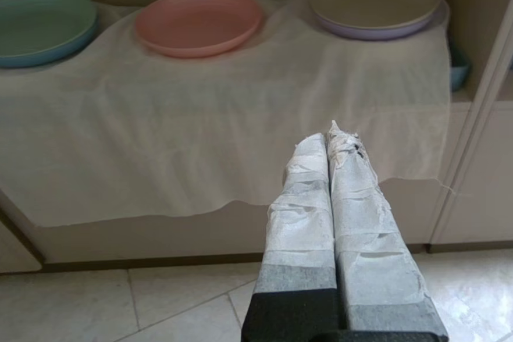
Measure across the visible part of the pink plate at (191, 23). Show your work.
Actual size ≈ 19.5 cm
Edge pixels: (135, 28), (262, 19)
Size in pixels = √((262 - 135)² + (28 - 19)²) = 127 px
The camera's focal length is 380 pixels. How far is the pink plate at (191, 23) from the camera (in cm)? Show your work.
Depth = focal length · actual size / size in pixels = 380 · 19.5 / 127 = 58.3 cm
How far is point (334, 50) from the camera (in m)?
0.529
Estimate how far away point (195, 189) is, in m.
0.605
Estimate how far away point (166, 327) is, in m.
0.722
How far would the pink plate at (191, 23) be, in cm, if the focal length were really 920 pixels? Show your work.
Depth = focal length · actual size / size in pixels = 920 · 19.5 / 127 = 141.3 cm
